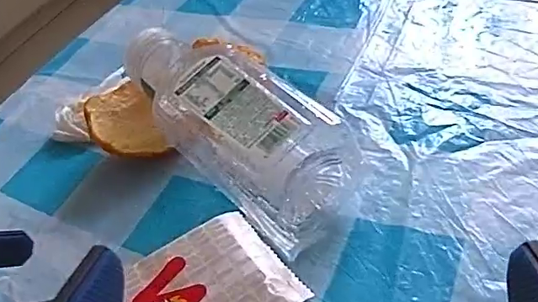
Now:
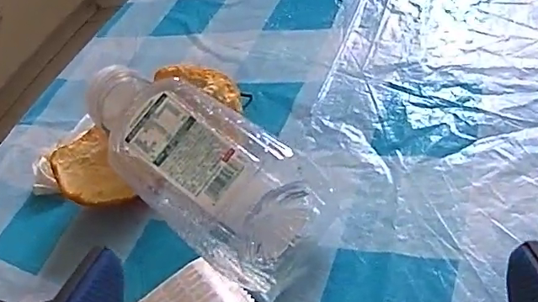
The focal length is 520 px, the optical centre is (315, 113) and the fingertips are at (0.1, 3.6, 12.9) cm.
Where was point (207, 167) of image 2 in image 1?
[259, 124]
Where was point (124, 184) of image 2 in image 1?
[158, 137]
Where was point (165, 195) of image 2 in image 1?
[208, 148]
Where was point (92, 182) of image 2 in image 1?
[121, 134]
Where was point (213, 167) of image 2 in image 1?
[265, 125]
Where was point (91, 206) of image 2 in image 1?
[119, 155]
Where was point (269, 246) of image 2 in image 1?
[300, 205]
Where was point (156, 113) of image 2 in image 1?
[208, 72]
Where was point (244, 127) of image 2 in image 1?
[293, 95]
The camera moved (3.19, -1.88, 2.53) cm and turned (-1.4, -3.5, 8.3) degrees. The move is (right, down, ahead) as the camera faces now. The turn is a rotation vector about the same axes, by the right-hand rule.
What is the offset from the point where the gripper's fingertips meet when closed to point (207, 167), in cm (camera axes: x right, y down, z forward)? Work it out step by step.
In image 1: (259, 124)
Lens distortion: small
With the camera's turn undone = (259, 124) rotated by (1.4, 3.5, -8.3) degrees = (292, 117)
Disparity in x = 292 − 207 = 85 px
Pixels from centre = 292 − 315 = -23 px
Depth = (focal length × move right − pixels from centre × move ahead) ÷ disparity = (520 × 3.19 − (-23) × 2.53) ÷ 85 = (1658.8 − (-58.19)) ÷ 85 = 1716.99 ÷ 85 = 20.2 cm
Right of the camera = (x − centre x) × depth ÷ focal length = (207 − 315) × 20.2 ÷ 520 = -4.2 cm
Down from the camera = (y − centre y) × depth ÷ focal length = (167 − 113) × 20.2 ÷ 520 = 2.1 cm
From the fingertips = (right, down, depth) − fingertips = (-4.2, 2.1, 20.2) − (0.1, 3.6, 12.9) = (-4.3, -1.5, 7.3) cm
Between the fingers? no
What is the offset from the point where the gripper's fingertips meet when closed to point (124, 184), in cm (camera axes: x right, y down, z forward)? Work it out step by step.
In image 1: (158, 137)
Lens distortion: too large to triangulate
Estimated depth ≈ 26.5 cm
Right of the camera ≈ -10.3 cm
Down from the camera ≈ 3.8 cm
From the fingertips = (right, down, depth) − fingertips = (-10.3, 3.8, 26.5) − (0.1, 3.6, 12.9) = (-10.4, 0.2, 13.6) cm
Between the fingers? no
